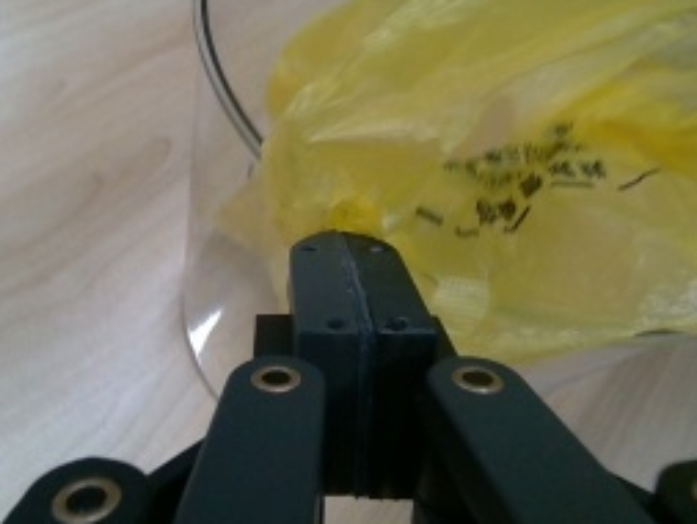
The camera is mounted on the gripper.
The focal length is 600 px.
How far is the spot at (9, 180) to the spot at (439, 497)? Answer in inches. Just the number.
10.4
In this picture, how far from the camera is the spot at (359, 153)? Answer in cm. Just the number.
13.2
